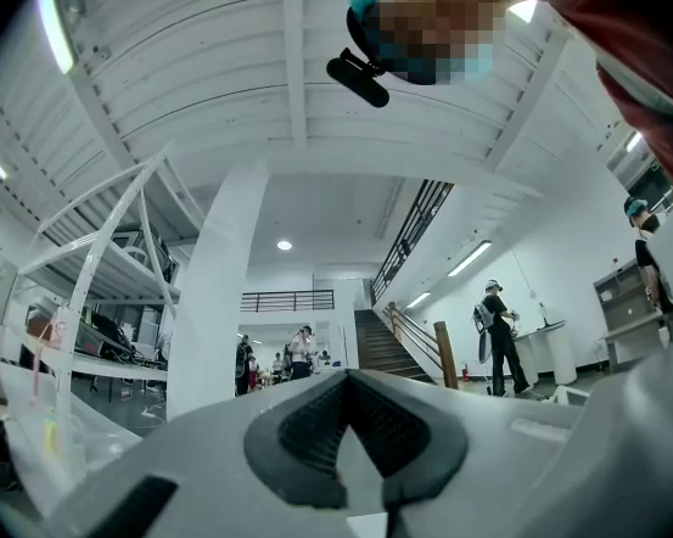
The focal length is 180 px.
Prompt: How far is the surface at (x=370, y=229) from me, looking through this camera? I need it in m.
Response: 6.718 meters.

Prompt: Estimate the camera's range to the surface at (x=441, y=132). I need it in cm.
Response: Somewhere near 139.6 centimeters.

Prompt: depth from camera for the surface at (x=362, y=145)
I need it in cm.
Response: The surface at (x=362, y=145) sits about 150.1 centimeters away.

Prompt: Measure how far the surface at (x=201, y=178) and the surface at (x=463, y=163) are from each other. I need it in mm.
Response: That's roughly 2577 millimeters.

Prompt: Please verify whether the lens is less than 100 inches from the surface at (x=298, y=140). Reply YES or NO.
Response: YES

